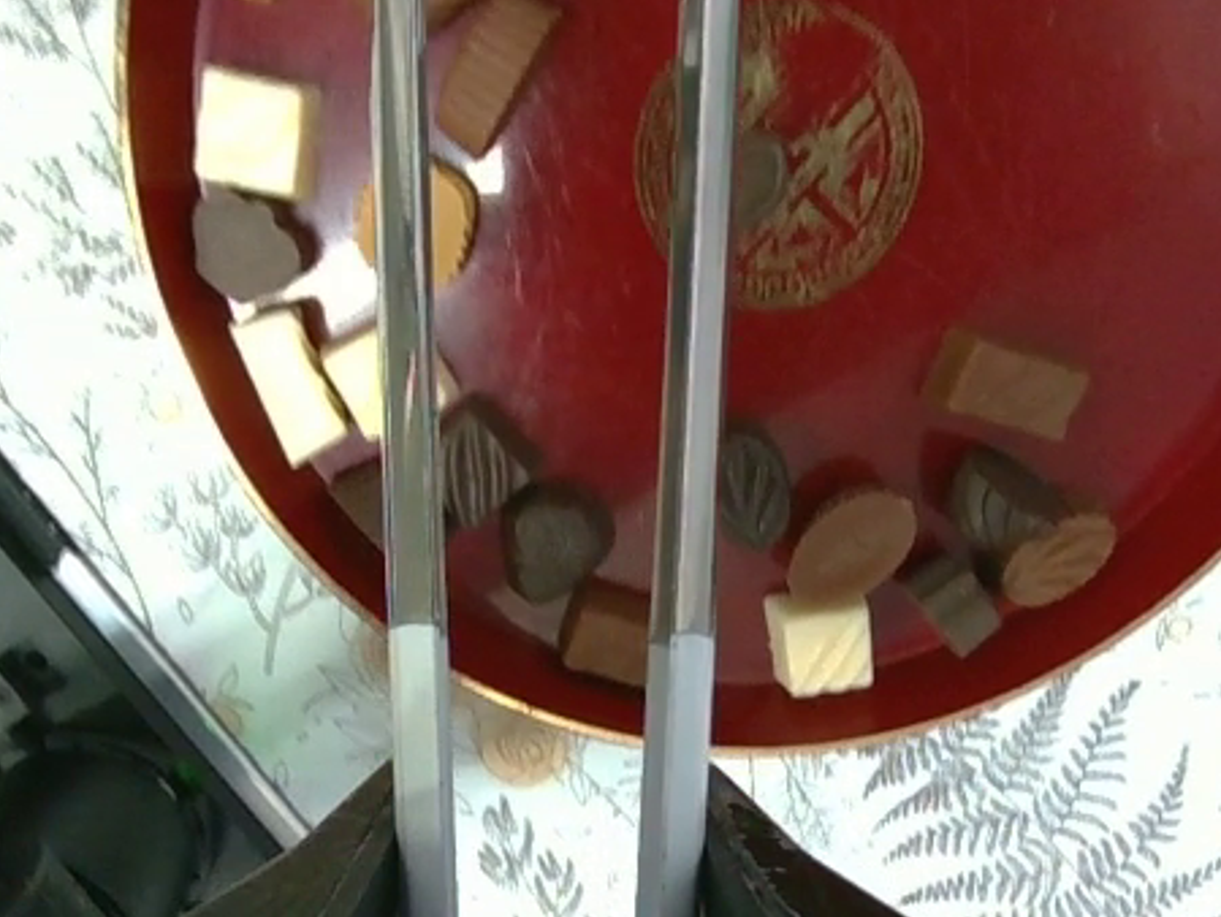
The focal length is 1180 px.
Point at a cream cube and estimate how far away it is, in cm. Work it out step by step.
Location: (823, 633)
Edges: (771, 645), (872, 645)
Size in the image = 872 - 771 = 101 px
Actual size ≈ 2.7 cm
Depth = focal length * actual size / size in the image = 1180 * 2.7 / 101 = 31.5 cm
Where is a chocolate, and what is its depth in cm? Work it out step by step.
Location: (552, 516)
Edges: (557, 484), (557, 598)
Size in the image = 598 - 484 = 114 px
Actual size ≈ 3.0 cm
Depth = focal length * actual size / size in the image = 1180 * 3.0 / 114 = 31.1 cm
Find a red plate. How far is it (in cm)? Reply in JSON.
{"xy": [1143, 185], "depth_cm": 28.9}
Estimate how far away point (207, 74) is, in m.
0.261
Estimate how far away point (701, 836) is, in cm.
11.2
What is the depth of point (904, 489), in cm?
31.7
